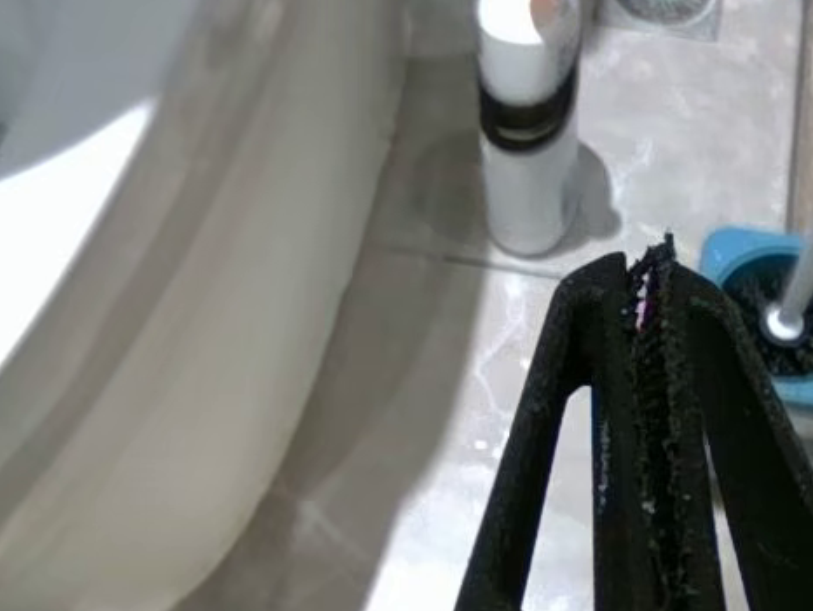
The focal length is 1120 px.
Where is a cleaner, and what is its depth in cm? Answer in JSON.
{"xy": [531, 0], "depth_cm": 58.1}
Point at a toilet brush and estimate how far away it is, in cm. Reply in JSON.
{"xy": [803, 283], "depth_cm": 54.5}
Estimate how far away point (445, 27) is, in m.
0.892
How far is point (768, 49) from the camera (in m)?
0.871
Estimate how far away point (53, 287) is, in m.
0.341
